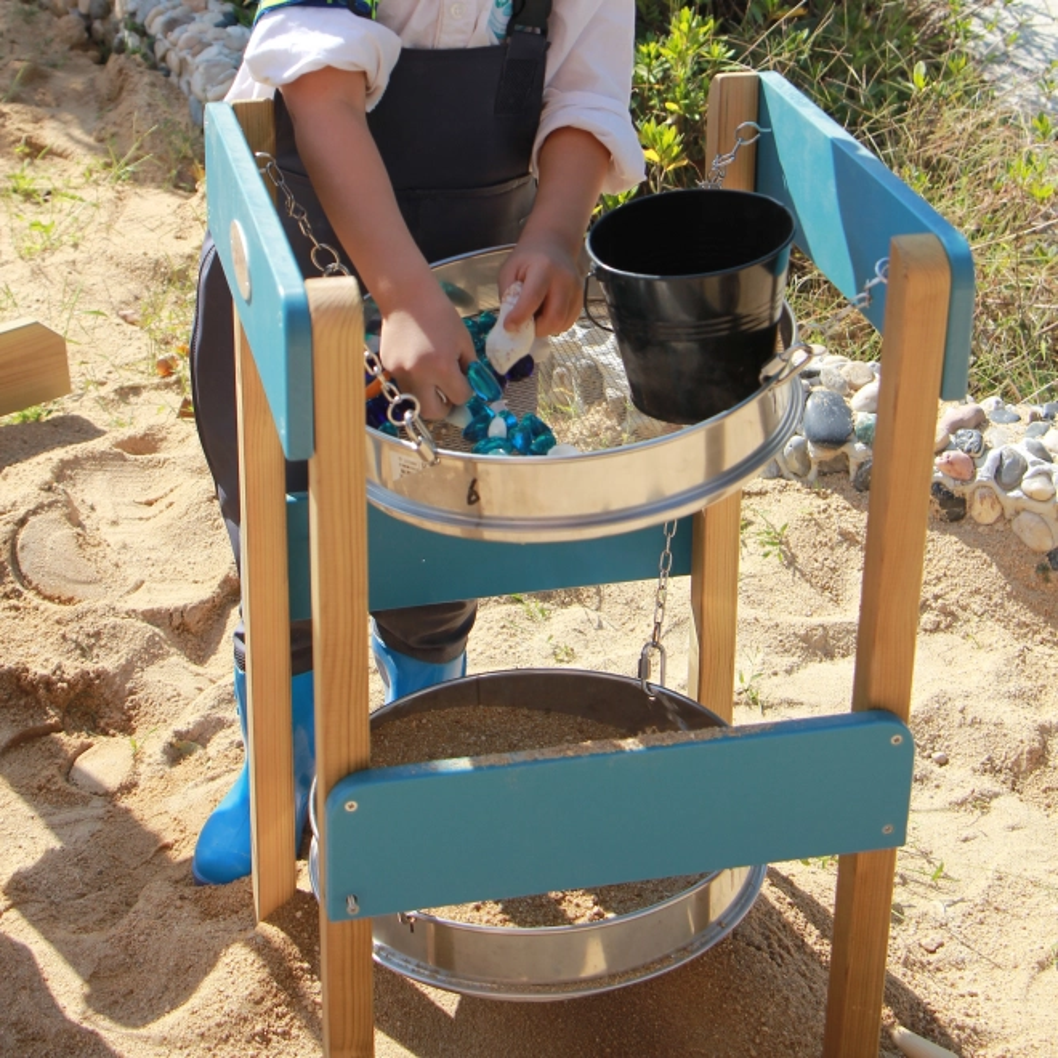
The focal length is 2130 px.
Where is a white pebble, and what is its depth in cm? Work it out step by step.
Pixel: (508, 340)
Endpoints: (504, 374), (516, 282)
Span in the image = sqrt((516 - 504)^2 + (374 - 282)^2) = 93 px
Real span: about 6.0 cm
Distance = focal length * real span / span in the image = 2130 * 6.0 / 93 = 137.4 cm
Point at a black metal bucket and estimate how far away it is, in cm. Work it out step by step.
Pixel: (693, 295)
Endpoints: (685, 422), (702, 188)
Span in the image = sqrt((702 - 685)^2 + (422 - 188)^2) = 235 px
Real span: about 14.9 cm
Distance = focal length * real span / span in the image = 2130 * 14.9 / 235 = 135.1 cm
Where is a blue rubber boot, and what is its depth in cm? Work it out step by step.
Pixel: (234, 807)
Endpoints: (209, 884), (311, 674)
Span in the image = sqrt((311 - 209)^2 + (884 - 674)^2) = 233 px
Real span: about 18.9 cm
Distance = focal length * real span / span in the image = 2130 * 18.9 / 233 = 172.8 cm
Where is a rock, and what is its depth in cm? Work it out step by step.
Pixel: (103, 767)
Endpoints: (74, 784), (132, 747)
Span in the image = sqrt((132 - 74)^2 + (784 - 747)^2) = 69 px
Real span: about 6.0 cm
Distance = focal length * real span / span in the image = 2130 * 6.0 / 69 = 185.2 cm
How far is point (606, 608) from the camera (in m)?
2.161
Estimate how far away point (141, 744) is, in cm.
190.9
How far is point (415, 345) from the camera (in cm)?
133.0
